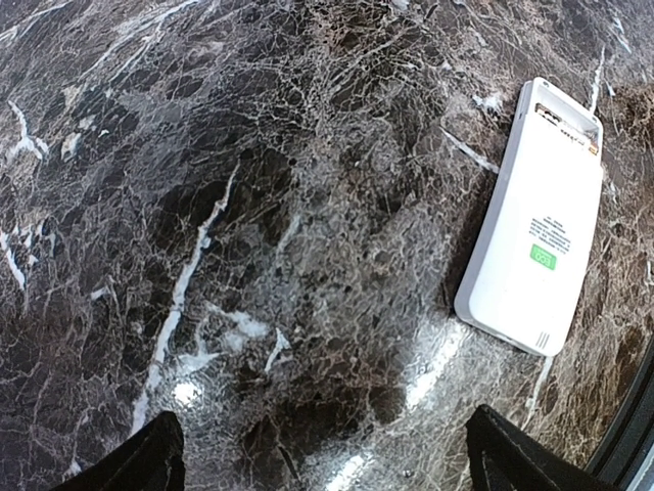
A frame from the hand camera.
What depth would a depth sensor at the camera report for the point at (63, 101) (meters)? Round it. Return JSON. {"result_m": 0.15}
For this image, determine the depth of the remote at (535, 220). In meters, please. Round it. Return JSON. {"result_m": 0.13}
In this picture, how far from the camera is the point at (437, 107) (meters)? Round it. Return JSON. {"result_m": 0.16}
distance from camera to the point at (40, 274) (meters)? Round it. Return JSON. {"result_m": 0.14}
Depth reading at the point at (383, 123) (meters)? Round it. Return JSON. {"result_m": 0.15}
